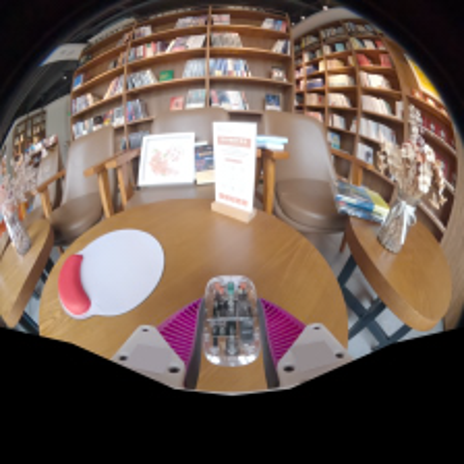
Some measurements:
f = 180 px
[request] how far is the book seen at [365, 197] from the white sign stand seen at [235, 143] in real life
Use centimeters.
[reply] 46.3 cm.
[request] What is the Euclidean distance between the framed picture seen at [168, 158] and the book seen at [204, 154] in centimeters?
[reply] 19.0 cm.
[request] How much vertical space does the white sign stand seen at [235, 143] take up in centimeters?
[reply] 21.3 cm.
